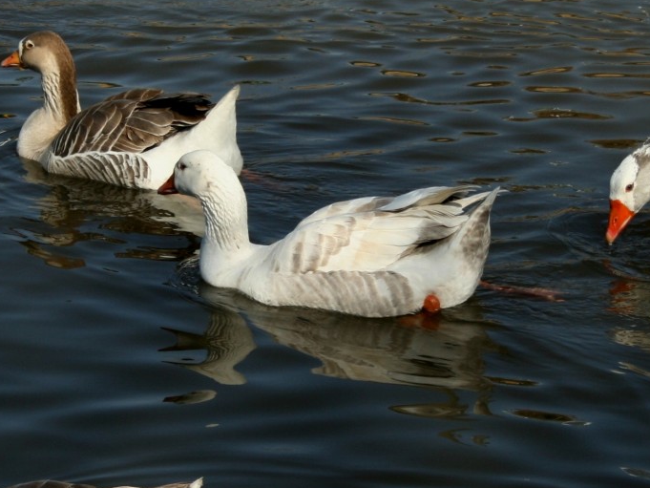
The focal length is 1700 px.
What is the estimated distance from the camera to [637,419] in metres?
8.79

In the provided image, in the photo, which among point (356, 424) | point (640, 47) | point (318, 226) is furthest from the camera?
point (640, 47)

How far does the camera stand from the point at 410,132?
1332cm

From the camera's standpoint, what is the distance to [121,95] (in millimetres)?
12870

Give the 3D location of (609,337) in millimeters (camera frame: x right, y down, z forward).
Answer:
(1664, 548, 9958)

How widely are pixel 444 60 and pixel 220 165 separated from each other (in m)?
4.48

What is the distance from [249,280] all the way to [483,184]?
2.43 meters

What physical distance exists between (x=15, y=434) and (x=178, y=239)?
357 centimetres

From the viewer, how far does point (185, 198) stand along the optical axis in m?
13.0

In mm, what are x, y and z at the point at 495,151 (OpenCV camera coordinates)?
(1292, -699, 12902)

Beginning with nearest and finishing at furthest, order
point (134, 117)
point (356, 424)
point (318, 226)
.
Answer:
point (356, 424) < point (318, 226) < point (134, 117)

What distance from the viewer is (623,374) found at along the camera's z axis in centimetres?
934

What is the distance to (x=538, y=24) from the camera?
15.6 meters

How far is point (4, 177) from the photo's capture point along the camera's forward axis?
506 inches

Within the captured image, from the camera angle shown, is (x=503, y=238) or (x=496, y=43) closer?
(x=503, y=238)

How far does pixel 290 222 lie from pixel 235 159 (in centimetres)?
73

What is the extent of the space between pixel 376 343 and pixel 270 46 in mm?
5917

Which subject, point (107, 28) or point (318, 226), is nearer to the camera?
point (318, 226)

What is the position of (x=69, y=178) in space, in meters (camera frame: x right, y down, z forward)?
(-1.95, -0.50, 12.91)

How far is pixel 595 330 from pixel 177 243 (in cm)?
322

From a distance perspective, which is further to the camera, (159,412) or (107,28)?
(107,28)

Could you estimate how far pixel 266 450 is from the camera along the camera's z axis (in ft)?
27.6

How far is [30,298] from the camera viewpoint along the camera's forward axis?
33.9 feet
